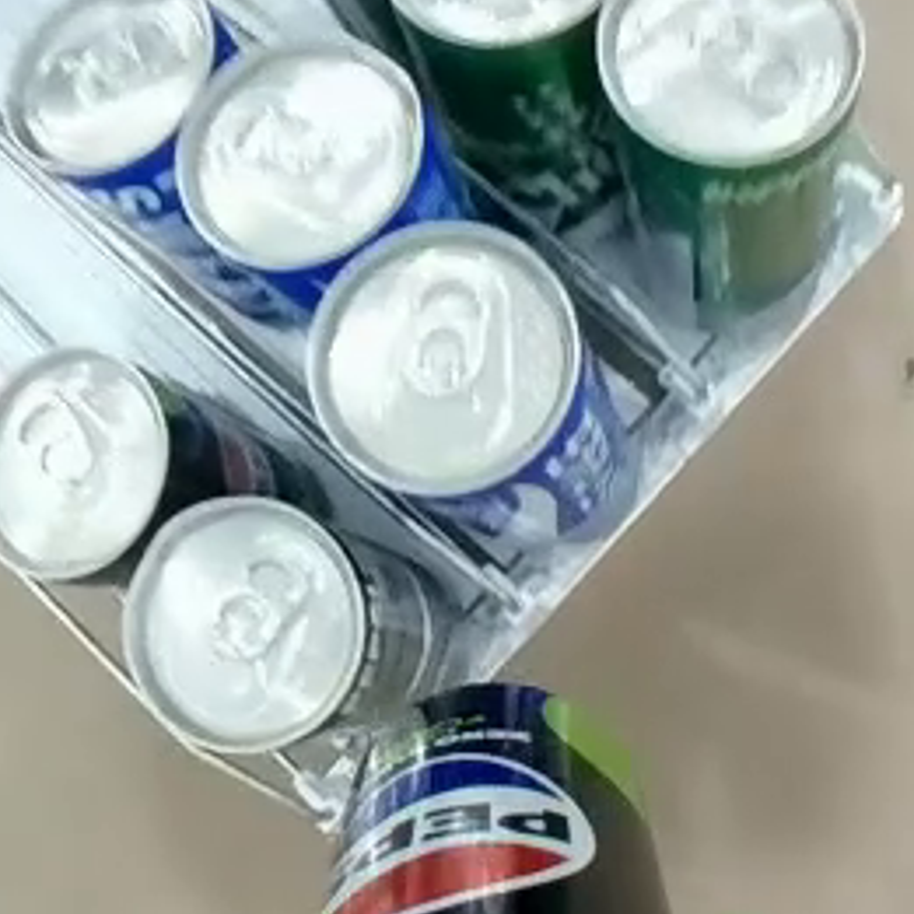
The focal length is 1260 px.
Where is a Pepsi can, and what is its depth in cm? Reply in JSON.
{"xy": [316, 152], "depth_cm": 24.0}
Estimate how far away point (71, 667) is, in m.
0.40
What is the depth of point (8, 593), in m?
0.40
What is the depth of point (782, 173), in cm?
23.3
